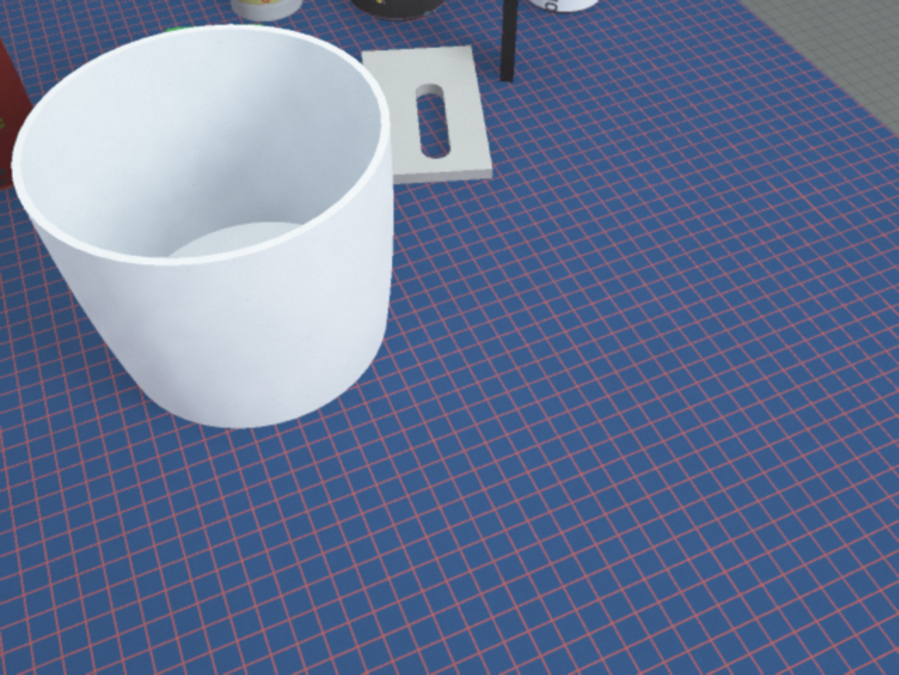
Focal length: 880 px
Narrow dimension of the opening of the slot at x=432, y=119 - 2.1 cm
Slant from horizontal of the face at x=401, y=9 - 90°
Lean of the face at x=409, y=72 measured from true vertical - 90°
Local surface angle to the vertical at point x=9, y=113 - 0°
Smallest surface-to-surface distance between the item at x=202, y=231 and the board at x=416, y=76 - 5.1 cm
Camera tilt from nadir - 38°
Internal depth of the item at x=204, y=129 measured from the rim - 13.4 cm
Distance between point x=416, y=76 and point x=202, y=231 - 21.0 cm
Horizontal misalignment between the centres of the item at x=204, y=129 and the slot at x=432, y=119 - 20.4 cm
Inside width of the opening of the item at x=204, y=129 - 16.8 cm
